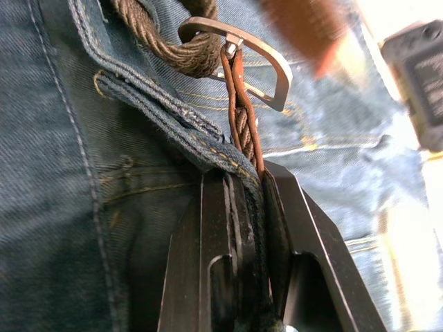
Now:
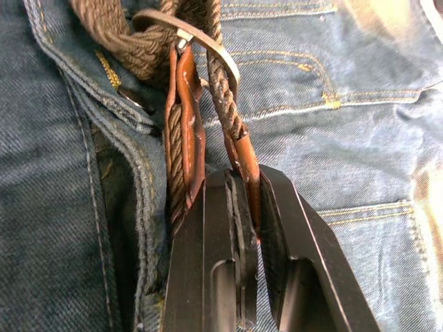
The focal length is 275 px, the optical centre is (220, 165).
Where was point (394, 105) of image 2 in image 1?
[359, 149]
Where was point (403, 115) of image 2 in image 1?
[366, 158]
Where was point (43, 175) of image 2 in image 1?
[51, 229]
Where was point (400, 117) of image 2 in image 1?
[364, 160]
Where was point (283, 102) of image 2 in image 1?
[270, 145]
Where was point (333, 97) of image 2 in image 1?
[310, 141]
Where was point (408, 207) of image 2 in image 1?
[373, 242]
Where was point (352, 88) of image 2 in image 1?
[325, 133]
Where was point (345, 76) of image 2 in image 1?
[318, 121]
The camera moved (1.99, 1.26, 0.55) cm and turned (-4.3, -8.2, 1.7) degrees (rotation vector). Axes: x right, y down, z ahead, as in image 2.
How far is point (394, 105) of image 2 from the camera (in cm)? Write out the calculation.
Match in image 1: (359, 149)
Lens distortion: small
With the camera's turn undone = (359, 149) rotated by (4.3, 8.2, -1.7) degrees = (413, 121)
Parallax in x = 413 - 394 = 19 px
Pixels from centre = 413 - 220 = 193 px
Depth = (focal length * move right - pixels from centre * move ahead) / parallax = (275 * 1.99 - 193 * 0.55) / 19 = (547.25 - 106.15) / 19 = 441.1 / 19 = 23.2 cm
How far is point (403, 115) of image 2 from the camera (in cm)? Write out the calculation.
Match in image 1: (366, 158)
Lens distortion: small
With the camera's turn undone = (366, 158) rotated by (4.3, 8.2, -1.7) degrees = (421, 130)
Parallax in x = 421 - 403 = 18 px
Pixels from centre = 421 - 220 = 201 px
Depth = (focal length * move right - pixels from centre * move ahead) / parallax = (275 * 1.99 - 201 * 0.55) / 18 = (547.25 - 110.55) / 18 = 436.7 / 18 = 24.3 cm
